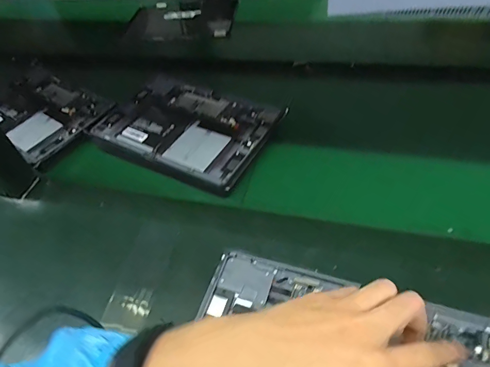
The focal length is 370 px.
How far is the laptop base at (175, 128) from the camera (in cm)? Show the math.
Endpoints: (88, 133), (287, 109)
Actual size ~ 30.3 cm
Size in pixels = sqrt((287 - 88)**2 + (133 - 109)**2) = 200 px
Distance = focal length * actual size / size in pixels = 370 * 30.3 / 200 = 56.1 cm
